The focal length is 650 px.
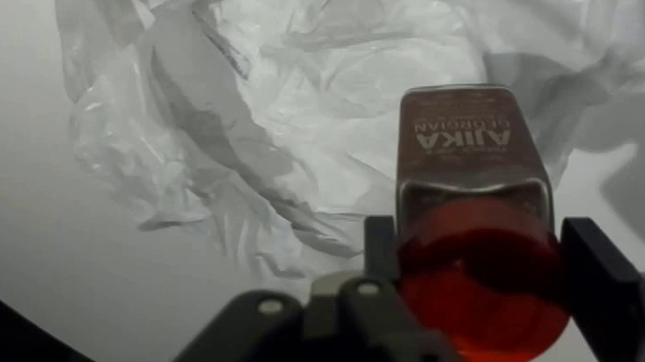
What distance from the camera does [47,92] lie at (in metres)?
0.487

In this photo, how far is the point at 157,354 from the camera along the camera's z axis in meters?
0.670

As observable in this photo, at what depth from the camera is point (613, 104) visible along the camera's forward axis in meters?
0.366

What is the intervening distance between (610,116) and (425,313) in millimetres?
270

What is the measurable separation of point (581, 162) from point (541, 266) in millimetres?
271

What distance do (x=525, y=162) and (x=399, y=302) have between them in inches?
2.68

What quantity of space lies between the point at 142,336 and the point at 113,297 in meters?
0.056

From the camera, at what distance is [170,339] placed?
64.8 cm

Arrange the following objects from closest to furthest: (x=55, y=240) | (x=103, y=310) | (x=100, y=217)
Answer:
(x=100, y=217), (x=55, y=240), (x=103, y=310)

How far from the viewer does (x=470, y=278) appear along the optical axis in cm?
15.2

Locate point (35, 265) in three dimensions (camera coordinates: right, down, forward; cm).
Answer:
(-27.0, 8.0, 63.1)

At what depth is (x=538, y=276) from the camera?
0.150 meters

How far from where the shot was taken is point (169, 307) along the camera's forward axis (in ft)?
2.014

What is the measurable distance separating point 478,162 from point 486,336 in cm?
4.6

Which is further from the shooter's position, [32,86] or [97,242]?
[97,242]

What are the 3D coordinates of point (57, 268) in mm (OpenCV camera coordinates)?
(-247, 82, 625)

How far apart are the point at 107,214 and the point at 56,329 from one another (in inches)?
8.36

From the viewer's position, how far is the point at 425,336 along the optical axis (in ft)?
0.334

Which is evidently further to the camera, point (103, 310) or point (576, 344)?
point (103, 310)

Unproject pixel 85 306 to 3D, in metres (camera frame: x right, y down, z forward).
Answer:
(-0.230, 0.122, 0.651)

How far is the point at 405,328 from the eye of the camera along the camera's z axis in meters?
0.112

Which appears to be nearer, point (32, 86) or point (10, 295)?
point (32, 86)

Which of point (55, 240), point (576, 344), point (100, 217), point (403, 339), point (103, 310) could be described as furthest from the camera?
point (103, 310)
